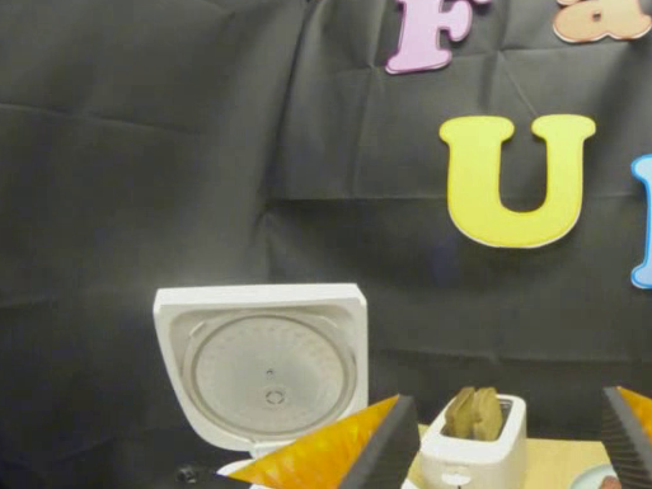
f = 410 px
What distance is the point at (561, 108) from the camera at? Give it in m.
=> 0.712 meters
Distance of the point at (394, 71) from the lens? Give it in m.
=> 0.970 meters
Can you tell if the point at (502, 436) is closer to the camera than the point at (367, 10)? Return a boolean.
=> True
